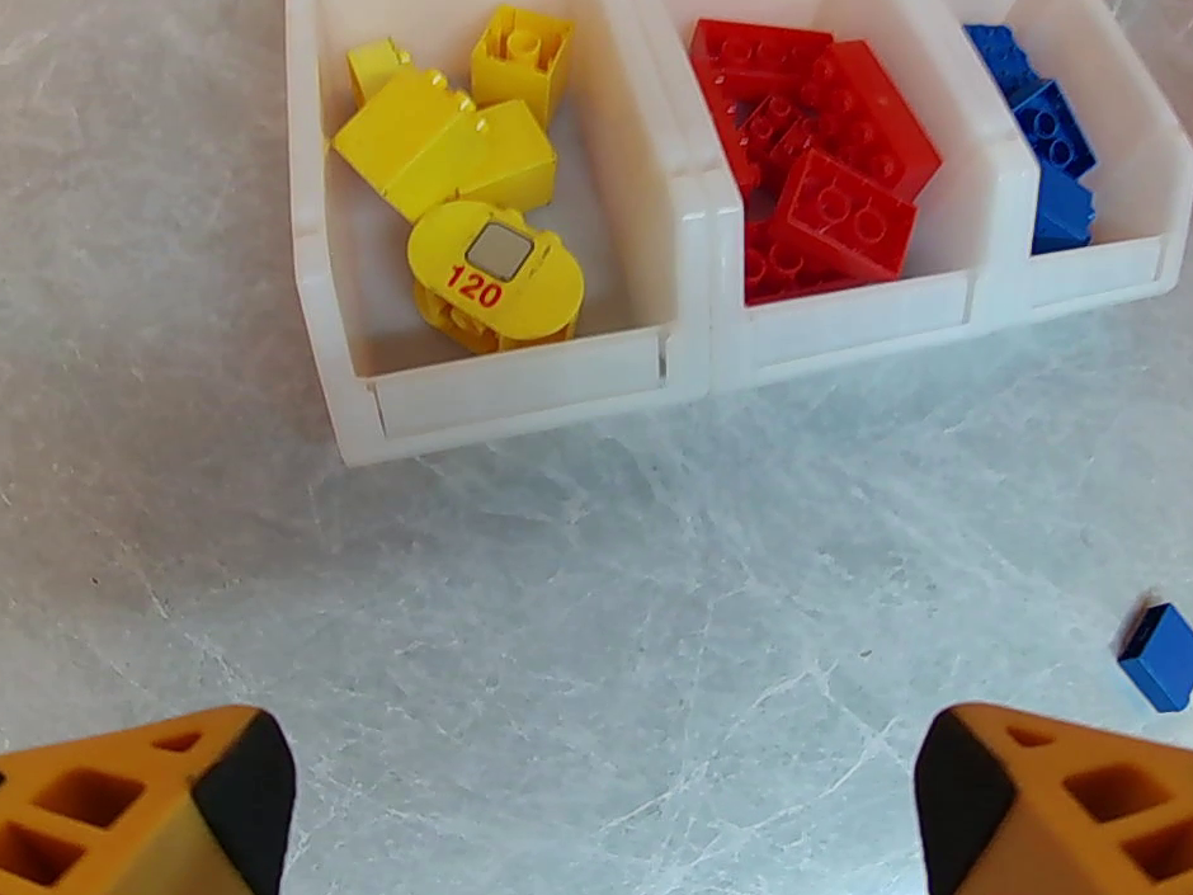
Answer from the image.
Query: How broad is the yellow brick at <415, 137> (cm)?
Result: It measures about 4.3 cm.
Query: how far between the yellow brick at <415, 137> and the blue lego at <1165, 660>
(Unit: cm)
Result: I get 35.4 cm.
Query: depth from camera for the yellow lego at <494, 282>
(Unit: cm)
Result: Roughly 28.3 cm.
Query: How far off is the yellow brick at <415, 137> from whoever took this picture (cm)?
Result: I'd estimate 27.1 cm.
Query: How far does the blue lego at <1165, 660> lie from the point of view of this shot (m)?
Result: Estimated at 0.263 m.
